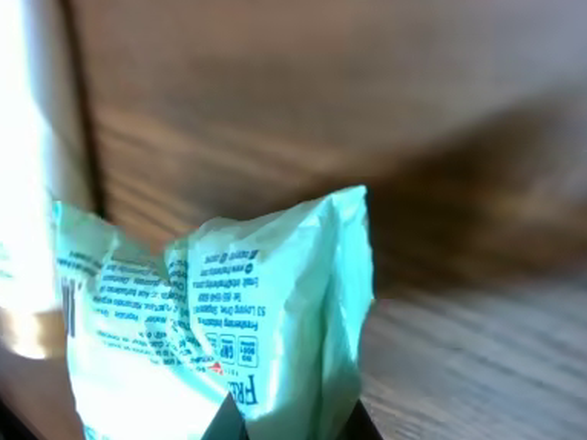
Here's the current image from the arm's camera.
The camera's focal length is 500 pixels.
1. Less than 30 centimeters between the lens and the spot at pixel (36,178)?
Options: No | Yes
Yes
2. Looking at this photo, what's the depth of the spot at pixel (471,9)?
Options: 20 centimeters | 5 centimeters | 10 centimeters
10 centimeters
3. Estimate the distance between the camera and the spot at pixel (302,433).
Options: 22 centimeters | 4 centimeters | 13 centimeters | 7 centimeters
7 centimeters
